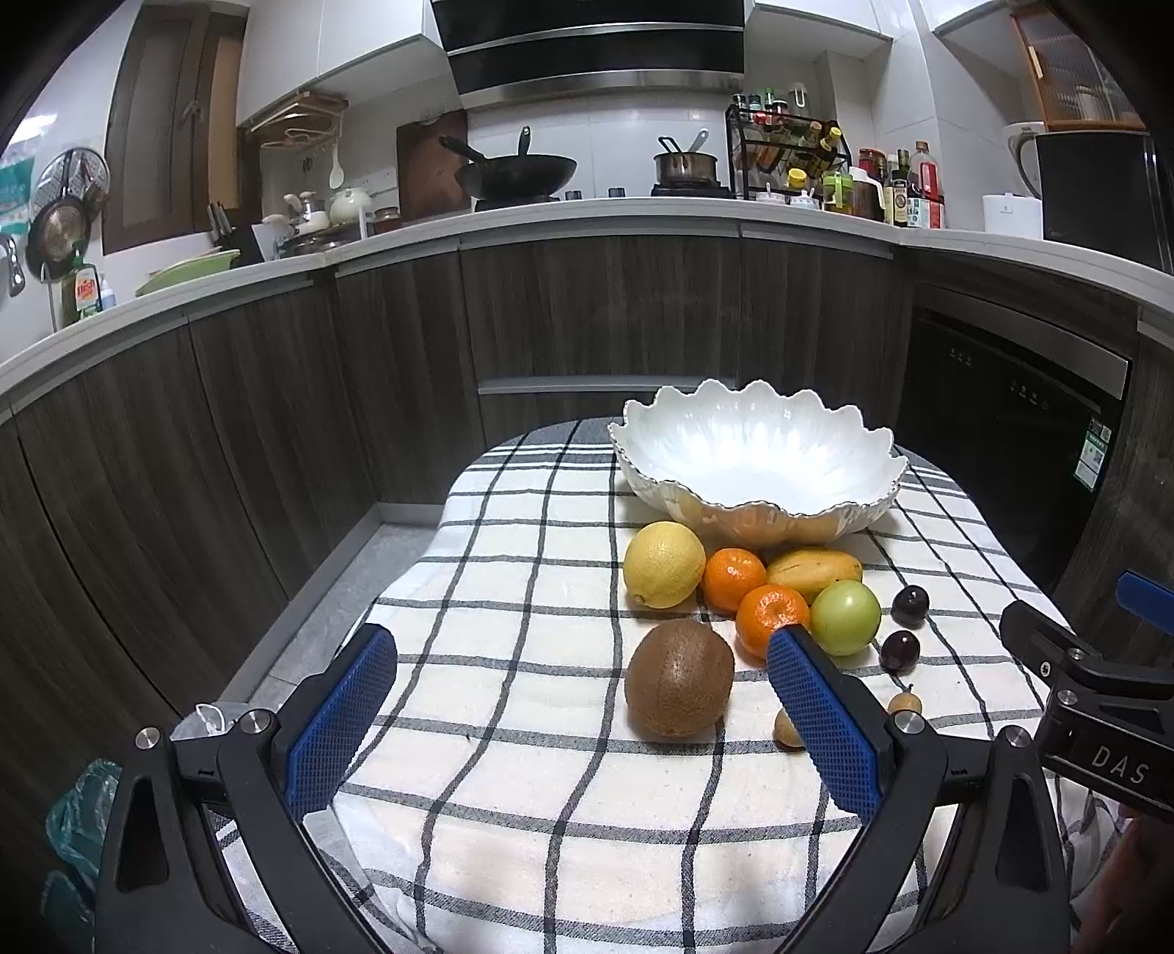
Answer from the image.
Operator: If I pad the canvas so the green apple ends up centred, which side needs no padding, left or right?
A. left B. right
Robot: A. left
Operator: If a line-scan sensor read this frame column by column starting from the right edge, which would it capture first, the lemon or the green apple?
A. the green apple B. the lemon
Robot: A. the green apple
